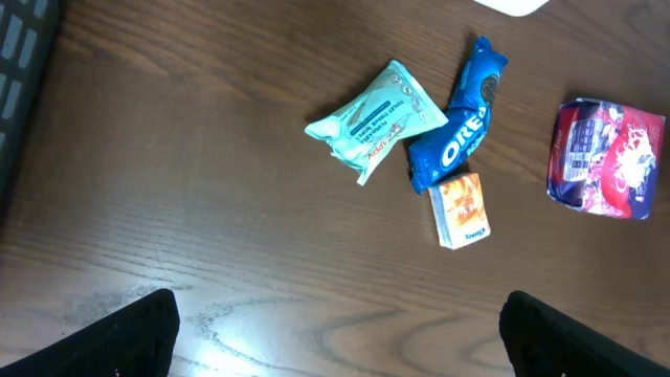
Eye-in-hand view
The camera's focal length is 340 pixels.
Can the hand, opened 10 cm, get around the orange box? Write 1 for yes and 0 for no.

1

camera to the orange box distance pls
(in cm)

36.1

